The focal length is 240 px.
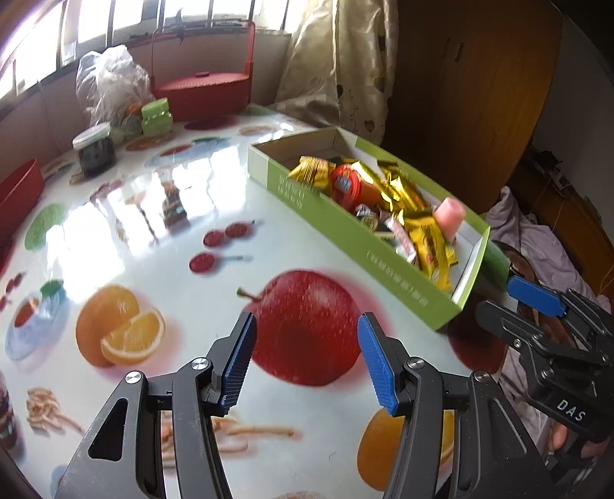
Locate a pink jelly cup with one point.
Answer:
(449,213)

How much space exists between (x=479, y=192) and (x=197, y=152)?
3.170ft

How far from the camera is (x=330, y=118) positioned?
0.61 m

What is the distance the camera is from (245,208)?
0.21 metres

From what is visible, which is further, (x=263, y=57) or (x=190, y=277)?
(x=263, y=57)

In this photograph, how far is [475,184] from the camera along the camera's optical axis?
2.380 feet

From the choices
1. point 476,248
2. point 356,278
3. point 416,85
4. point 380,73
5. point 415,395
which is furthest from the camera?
point 416,85

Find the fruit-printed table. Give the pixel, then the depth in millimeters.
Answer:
(161,215), 191 millimeters

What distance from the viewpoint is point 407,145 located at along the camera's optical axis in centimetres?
83.6

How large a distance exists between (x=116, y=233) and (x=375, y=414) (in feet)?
0.83

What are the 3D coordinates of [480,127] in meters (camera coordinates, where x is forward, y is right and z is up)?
(0.589, 0.652, 0.482)

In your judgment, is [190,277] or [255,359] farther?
[190,277]

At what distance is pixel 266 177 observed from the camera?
0.724 feet

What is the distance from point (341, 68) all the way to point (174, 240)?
0.67 m

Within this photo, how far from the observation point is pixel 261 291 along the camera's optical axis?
16.0 cm

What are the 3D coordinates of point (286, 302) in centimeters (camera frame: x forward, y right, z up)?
(15.8, -1.2, -3.0)

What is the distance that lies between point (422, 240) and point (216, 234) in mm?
169

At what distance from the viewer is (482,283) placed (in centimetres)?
19.5

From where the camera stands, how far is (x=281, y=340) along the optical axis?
14.0 cm

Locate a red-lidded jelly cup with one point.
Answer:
(345,186)
